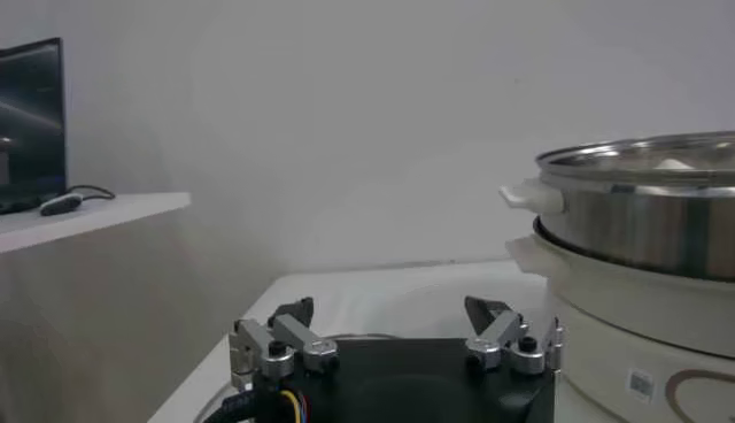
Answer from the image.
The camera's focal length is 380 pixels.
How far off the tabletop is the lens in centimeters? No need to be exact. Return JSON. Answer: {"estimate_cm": 27}
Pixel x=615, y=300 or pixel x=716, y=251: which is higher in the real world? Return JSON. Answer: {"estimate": "pixel x=716, y=251"}
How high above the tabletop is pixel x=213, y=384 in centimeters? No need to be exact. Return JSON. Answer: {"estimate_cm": 0}
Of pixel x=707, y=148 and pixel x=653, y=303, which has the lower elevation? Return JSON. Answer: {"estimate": "pixel x=653, y=303"}
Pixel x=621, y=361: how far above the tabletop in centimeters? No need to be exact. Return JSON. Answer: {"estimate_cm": 7}
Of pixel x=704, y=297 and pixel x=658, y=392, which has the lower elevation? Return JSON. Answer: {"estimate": "pixel x=658, y=392"}
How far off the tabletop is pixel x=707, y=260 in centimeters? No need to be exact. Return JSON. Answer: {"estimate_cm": 17}
